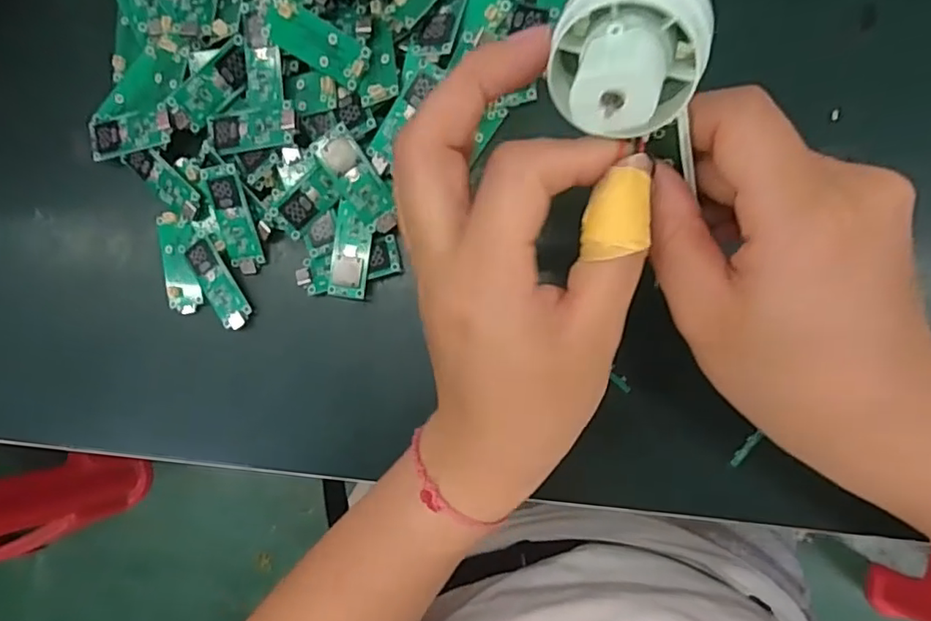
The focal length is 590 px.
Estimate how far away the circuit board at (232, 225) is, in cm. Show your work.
Edges: (214, 164), (252, 274)
Physical size ≈ 5.7 cm
Size in the image = √((252 - 214)² + (274 - 164)²) = 116 px
Distance = focal length · physical size / size in the image = 590 · 5.7 / 116 = 29.0 cm
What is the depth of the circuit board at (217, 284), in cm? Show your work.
Edges: (190, 226), (247, 322)
Physical size ≈ 5.6 cm
Size in the image = √((247 - 190)² + (322 - 226)²) = 112 px
Distance = focal length · physical size / size in the image = 590 · 5.6 / 112 = 29.5 cm
